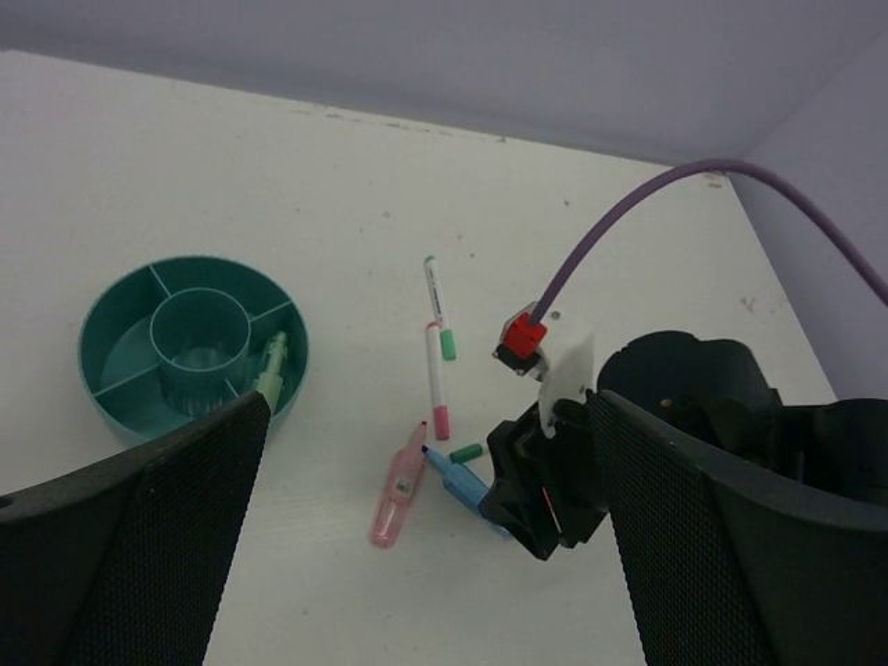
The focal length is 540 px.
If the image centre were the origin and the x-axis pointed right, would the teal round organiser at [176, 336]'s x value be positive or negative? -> Negative.
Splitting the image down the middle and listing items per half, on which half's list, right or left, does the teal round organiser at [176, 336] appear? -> Left.
